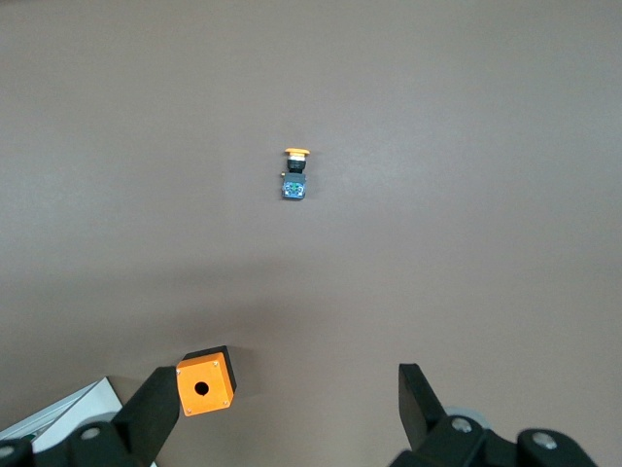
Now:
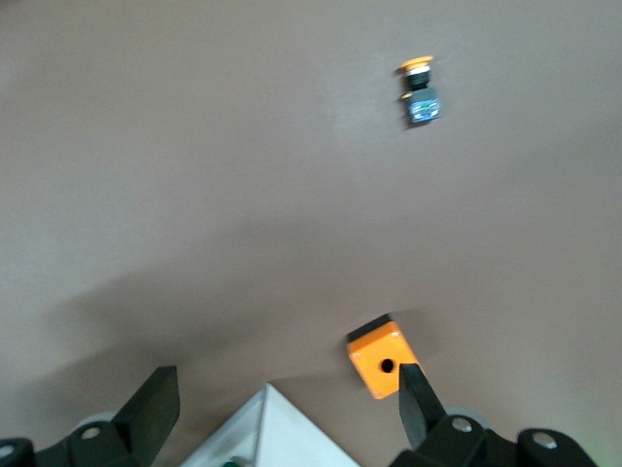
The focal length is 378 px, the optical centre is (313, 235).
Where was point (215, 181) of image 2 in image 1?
[114, 193]
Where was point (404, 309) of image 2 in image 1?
[240, 346]
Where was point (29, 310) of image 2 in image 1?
out of view
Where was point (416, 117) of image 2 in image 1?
[286, 193]
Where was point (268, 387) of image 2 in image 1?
[102, 380]
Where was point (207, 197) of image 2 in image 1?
[103, 204]
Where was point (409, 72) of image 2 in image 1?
[290, 157]
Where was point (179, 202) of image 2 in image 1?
[79, 201]
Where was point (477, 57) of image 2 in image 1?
[349, 162]
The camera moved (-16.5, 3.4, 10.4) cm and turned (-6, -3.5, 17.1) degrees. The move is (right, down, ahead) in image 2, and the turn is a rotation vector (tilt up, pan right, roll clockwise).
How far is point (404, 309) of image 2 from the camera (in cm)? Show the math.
Same point in image 1: (240, 346)
Lens distortion: small
With the camera's turn undone = (240, 346) rotated by (6, 3.5, -17.1) degrees = (294, 317)
Parallax in x = 294 - 404 = -110 px
Pixels from centre = 294 - 313 = -19 px
Depth = (focal length * move right - pixels from centre * move ahead) / parallax = (378 * (-16.5) - (-19) * 10.4) / (-110) = (-6237 - (-197.6)) / (-110) = -6039.4 / (-110) = 54.9 cm
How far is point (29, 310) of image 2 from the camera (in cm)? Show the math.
Same point in image 1: out of view, so can't triangulate
Estimated depth ≈ 53.8 cm
